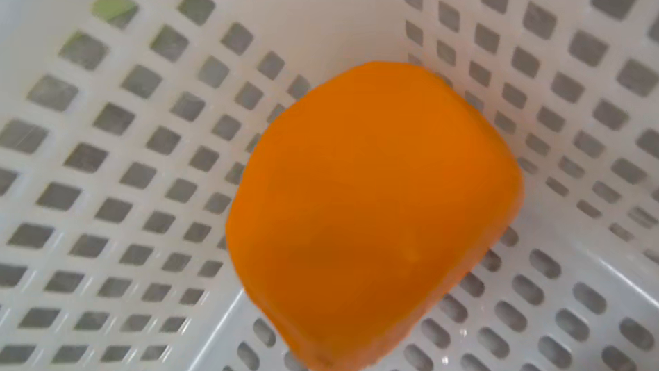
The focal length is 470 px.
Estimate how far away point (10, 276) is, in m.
0.105
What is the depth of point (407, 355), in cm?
15.4
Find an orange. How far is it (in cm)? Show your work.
Location: (378, 199)
Endpoints: (272, 123), (446, 291)
Size in the image = sqrt((446 - 272)**2 + (291 - 123)**2) = 242 px
Actual size ~ 5.2 cm
Depth = focal length * actual size / size in the image = 470 * 5.2 / 242 = 10.1 cm
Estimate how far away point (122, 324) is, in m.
0.136
